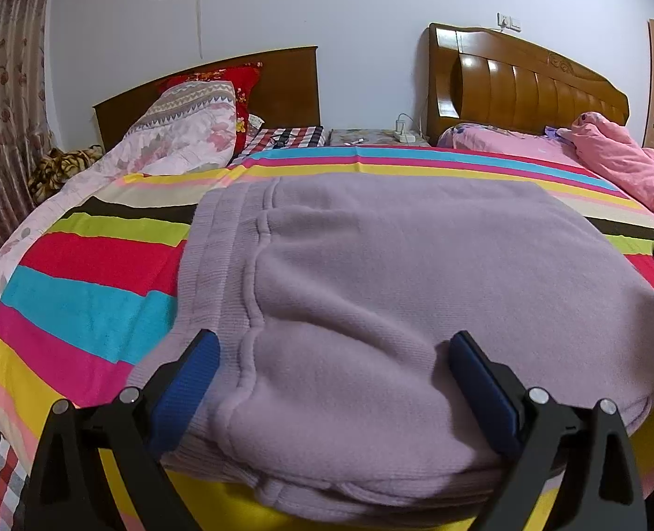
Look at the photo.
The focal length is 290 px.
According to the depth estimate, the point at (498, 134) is 106.7 centimetres from the camera.
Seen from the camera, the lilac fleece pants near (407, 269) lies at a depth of 12.9 centimetres.
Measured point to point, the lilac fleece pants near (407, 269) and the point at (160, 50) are 189.5 centimetres apart.
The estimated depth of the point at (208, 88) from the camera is 101.1 centimetres.
